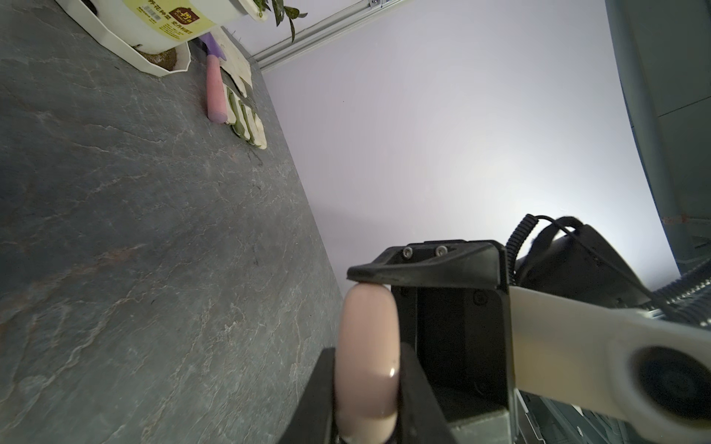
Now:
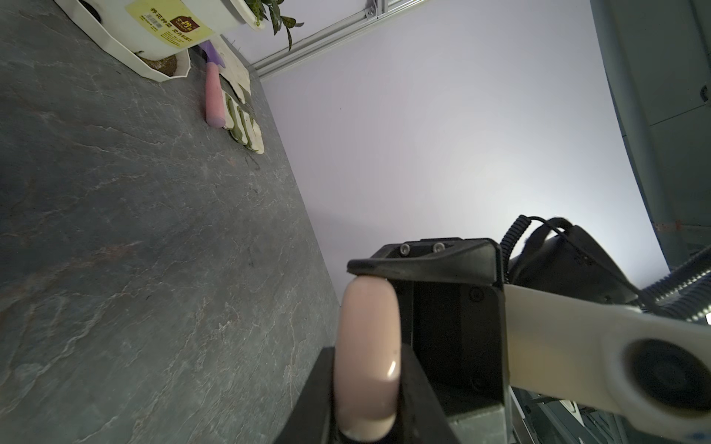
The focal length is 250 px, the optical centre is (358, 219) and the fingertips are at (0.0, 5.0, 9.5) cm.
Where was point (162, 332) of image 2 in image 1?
[168, 336]
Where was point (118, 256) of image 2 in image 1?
[122, 260]
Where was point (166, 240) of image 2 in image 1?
[169, 242]
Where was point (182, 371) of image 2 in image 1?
[189, 375]
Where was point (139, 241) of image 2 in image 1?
[143, 244]
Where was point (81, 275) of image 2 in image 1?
[84, 282]
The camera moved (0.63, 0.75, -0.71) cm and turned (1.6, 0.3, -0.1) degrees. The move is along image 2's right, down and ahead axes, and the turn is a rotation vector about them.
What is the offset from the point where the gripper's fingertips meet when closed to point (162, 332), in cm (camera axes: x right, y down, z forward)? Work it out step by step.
Match in image 1: (168, 336)
Lens distortion: small
With the camera's turn undone = (168, 336) rotated by (-1.6, -0.3, 0.1) degrees = (163, 345)
Parallax in y = 345 - 332 = 13 px
Pixels from centre = 345 - 219 = 126 px
Depth = (focal length * move down - pixels from centre * move ahead) / parallax = (250 * 0.75 - 126 * (-0.71)) / 13 = (187.5 - (-89.46)) / 13 = 276.96 / 13 = 21.3 cm
Right of the camera: about -16.8 cm
Down from the camera: about 9.1 cm
Offset = (right, down, depth) - fingertips = (-16.8, 9.1, 21.3) - (0.0, 5.0, 9.5) = (-16.8, 4.1, 11.8) cm
Between the fingers? no
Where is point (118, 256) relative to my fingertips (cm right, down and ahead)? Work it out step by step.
Match in image 1: (122, 260)
Lens distortion: small
With the camera's turn undone = (122, 260) rotated by (-1.6, -0.3, 0.1) degrees = (118, 267)
Parallax in y = 267 - 256 = 11 px
Pixels from centre = 267 - 219 = 48 px
Depth = (focal length * move down - pixels from centre * move ahead) / parallax = (250 * 0.75 - 48 * (-0.71)) / 11 = (187.5 - (-34.08)) / 11 = 221.58 / 11 = 20.1 cm
Right of the camera: about -19.4 cm
Down from the camera: about 2.8 cm
Offset = (right, down, depth) - fingertips = (-19.4, 2.8, 20.1) - (0.0, 5.0, 9.5) = (-19.4, -2.2, 10.6) cm
Between the fingers? no
